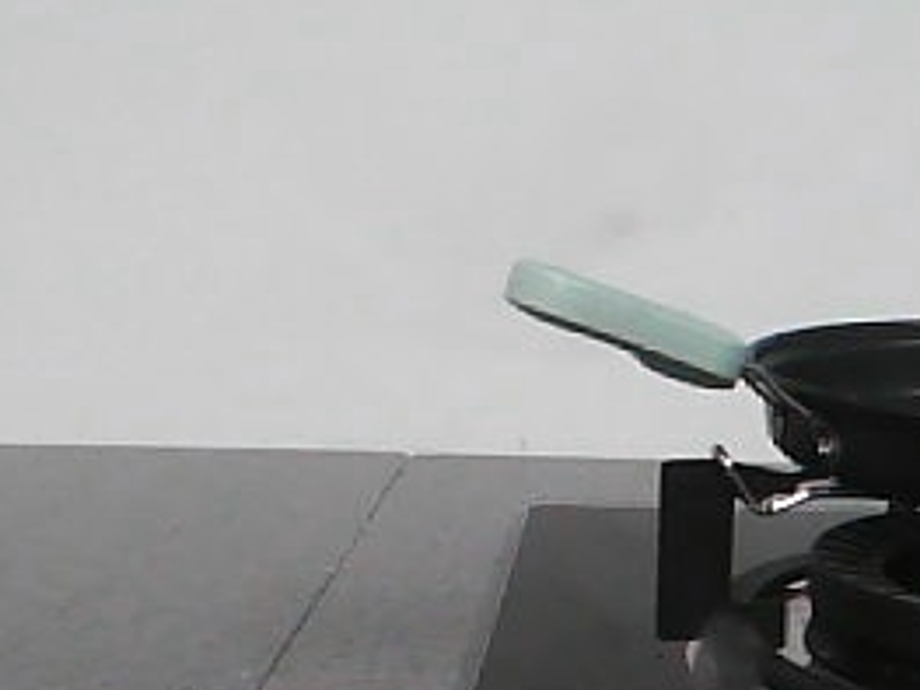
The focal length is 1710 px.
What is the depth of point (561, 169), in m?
0.72
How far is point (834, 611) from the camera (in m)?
0.46
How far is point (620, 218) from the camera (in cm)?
73.0
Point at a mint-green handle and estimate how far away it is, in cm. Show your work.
Pixel: (669, 341)
Edges: (508, 277), (739, 369)
Size in the image = √((739 - 508)² + (369 - 277)²) = 249 px
Real size ≈ 5.9 cm
Distance = focal length · real size / size in the image = 1710 · 5.9 / 249 = 40.5 cm
